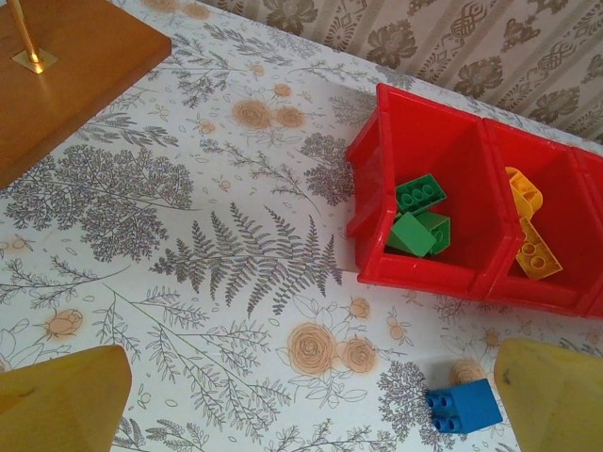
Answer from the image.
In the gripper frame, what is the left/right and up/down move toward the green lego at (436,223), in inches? 4.8 in right, then 3.1 in down
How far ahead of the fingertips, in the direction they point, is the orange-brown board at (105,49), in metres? 0.306 m
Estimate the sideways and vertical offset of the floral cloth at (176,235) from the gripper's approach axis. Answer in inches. 4.2 in left, then 2.5 in down
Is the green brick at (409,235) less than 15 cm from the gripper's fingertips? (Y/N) N
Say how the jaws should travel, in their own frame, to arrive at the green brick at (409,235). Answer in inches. 3.6 in right, then 3.1 in down, then 8.8 in forward
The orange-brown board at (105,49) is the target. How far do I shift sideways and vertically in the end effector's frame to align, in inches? 7.4 in left, then 2.9 in up
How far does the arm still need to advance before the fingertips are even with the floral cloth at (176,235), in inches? 7.6 in
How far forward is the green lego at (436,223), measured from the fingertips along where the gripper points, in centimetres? 24.5 cm
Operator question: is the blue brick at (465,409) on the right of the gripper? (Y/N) Y
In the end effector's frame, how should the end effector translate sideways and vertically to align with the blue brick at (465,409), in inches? 4.7 in right, then 6.7 in down
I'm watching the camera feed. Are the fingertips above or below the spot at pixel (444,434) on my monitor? above
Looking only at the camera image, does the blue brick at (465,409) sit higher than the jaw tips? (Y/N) N
